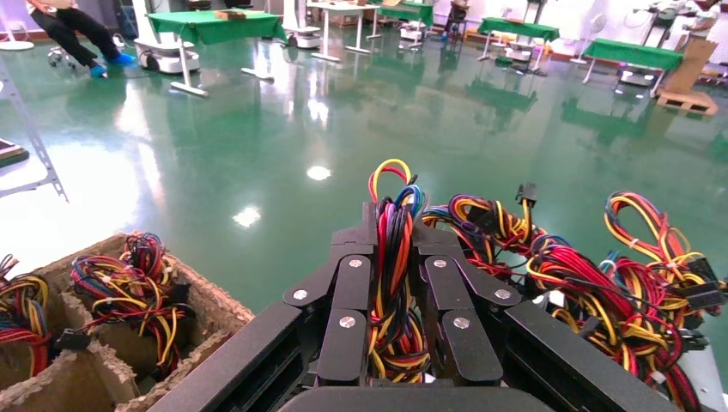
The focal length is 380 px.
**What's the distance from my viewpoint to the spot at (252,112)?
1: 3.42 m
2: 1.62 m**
1

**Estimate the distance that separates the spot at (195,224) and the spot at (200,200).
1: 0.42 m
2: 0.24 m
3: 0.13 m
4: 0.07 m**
2

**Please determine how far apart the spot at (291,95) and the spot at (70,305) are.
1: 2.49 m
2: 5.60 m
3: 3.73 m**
3

